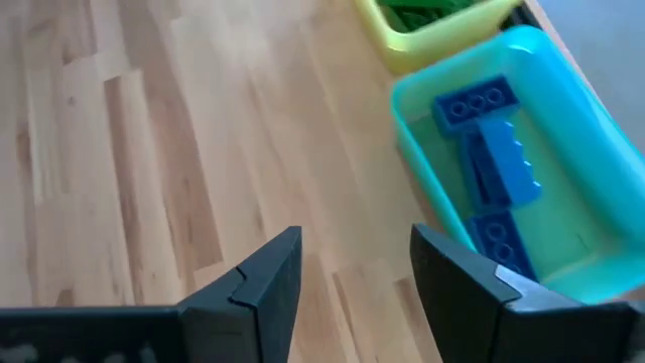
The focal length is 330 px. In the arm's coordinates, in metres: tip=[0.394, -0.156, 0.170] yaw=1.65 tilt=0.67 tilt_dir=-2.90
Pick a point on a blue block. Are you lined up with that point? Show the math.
Blue block: at (487, 99)
Spot straight below the gripper: (368, 266)
Error right in the image ≈ 0.106 m
Error up in the image ≈ 0.137 m
Image right, in the arm's axes = (cos(yaw), sin(yaw)) = (cos(1.65), sin(1.65)) = (-0.079, 0.997)
Image up, in the arm's axes = (-sin(yaw), cos(yaw)) = (-0.997, -0.079)
Move = error right × image right + error up × image up = 0.106 × (-0.079, 0.997) + 0.137 × (-0.997, -0.079) = (-0.145, 0.095) m
New position = tip + move = (0.394, -0.156) + (-0.145, 0.095) = (0.249, -0.061) m
Distance to move = √((-0.145)² + 0.095²) = 0.173 m
Lined up (within 0.02 m)? 0.173 ≥ 0.02, so no
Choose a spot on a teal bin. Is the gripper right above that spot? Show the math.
Teal bin: at (581, 226)
Spot straight below the gripper: (368, 266)
Error right in the image ≈ 0.174 m
Error up in the image ≈ 0.030 m
Image right, in the arm's axes = (cos(yaw), sin(yaw)) = (cos(1.65), sin(1.65)) = (-0.079, 0.997)
Image up, in the arm's axes = (-sin(yaw), cos(yaw)) = (-0.997, -0.079)
Move = error right × image right + error up × image up = 0.174 × (-0.079, 0.997) + 0.030 × (-0.997, -0.079) = (-0.044, 0.171) m
New position = tip + move = (0.394, -0.156) + (-0.044, 0.171) = (0.350, 0.015) m
Distance to move = √((-0.044)² + 0.171²) = 0.177 m
Lined up (within 0.02 m)? 0.177 ≥ 0.02, so no
